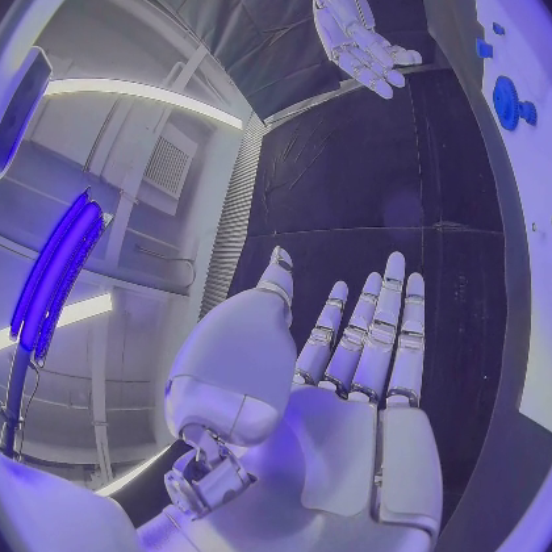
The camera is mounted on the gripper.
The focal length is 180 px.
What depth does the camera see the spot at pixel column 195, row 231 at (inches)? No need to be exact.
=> It's roughly 72 in from the lens.
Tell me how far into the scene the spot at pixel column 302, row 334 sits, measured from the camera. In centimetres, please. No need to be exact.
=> I'd say 76 cm.
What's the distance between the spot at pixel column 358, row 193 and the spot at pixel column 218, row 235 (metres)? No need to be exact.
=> Looks like 1.13 m.
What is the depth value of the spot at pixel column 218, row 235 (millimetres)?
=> It's about 1463 mm away.
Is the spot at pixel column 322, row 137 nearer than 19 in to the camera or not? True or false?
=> false
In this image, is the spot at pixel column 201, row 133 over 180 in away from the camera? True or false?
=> false
